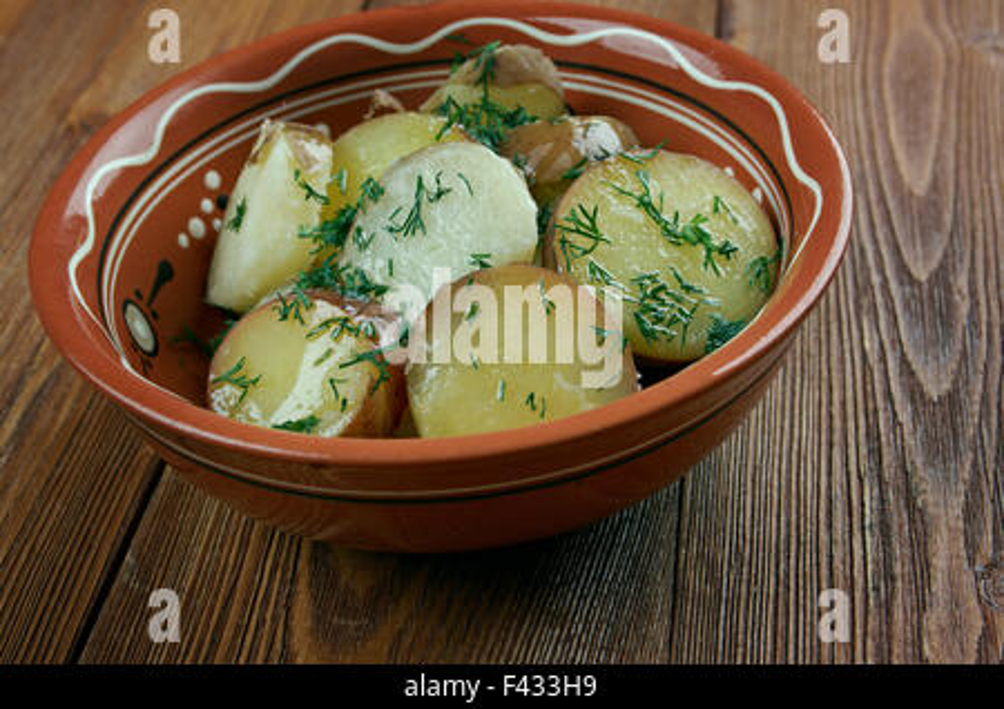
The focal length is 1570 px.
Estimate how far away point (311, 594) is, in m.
0.40
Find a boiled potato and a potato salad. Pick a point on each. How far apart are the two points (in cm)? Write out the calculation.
Boiled potato: at (514, 353), depth ≈ 36.9 cm
Potato salad: at (474, 261), depth ≈ 40.2 cm
Offset in the image plane ≈ 2.5 cm
Depth offset = 40.2 - 36.9 = 3.3 cm
Distance = √(offset in the image plane² + depth offset²) = √(2.5² + 3.3²) = 4.1 cm
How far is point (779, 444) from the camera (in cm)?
43.1
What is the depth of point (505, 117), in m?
0.45
